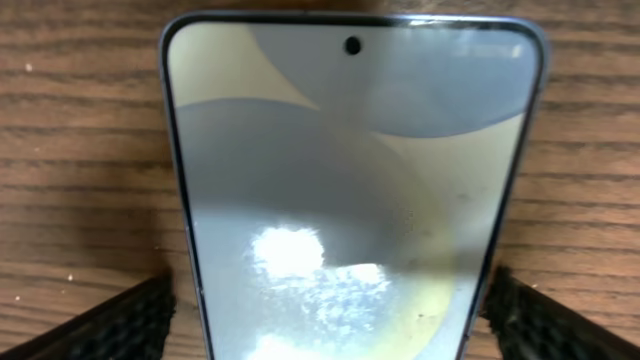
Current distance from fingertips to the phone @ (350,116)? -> Approximately 5 centimeters.
